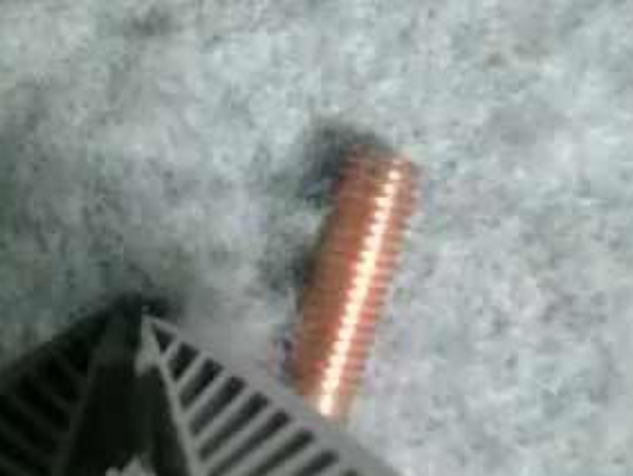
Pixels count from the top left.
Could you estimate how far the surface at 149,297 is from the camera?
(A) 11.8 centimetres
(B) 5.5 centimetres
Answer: A
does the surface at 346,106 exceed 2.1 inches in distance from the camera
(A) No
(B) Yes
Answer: B
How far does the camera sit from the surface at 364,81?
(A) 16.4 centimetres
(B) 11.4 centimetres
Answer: B
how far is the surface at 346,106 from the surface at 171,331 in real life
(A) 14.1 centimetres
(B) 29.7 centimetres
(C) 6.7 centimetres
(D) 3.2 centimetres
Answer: D
